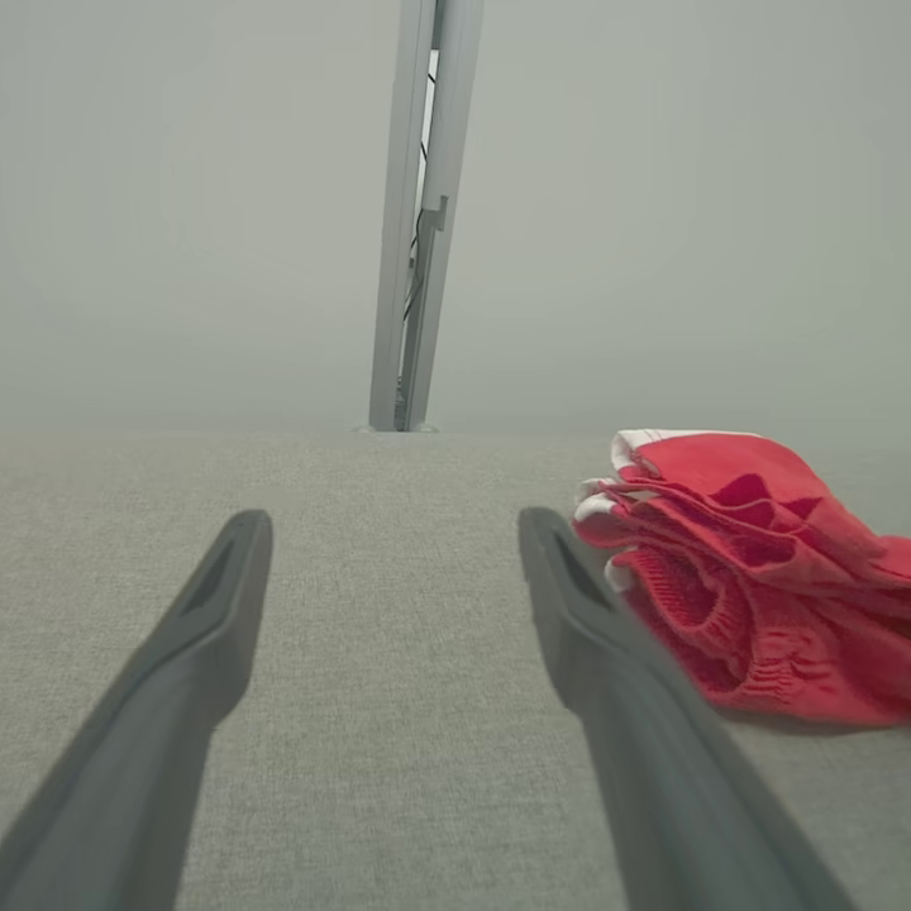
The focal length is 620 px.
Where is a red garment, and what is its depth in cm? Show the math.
Position in the image: (825, 621)
Edges: (748, 709), (859, 523)
Span in the image = sqrt((859 - 748)^2 + (709 - 523)^2) = 217 px
True span: about 7.7 cm
Distance from the camera = focal length * true span / span in the image = 620 * 7.7 / 217 = 22.0 cm
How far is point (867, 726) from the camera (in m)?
0.24
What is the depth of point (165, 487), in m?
0.34
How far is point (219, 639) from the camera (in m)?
0.07
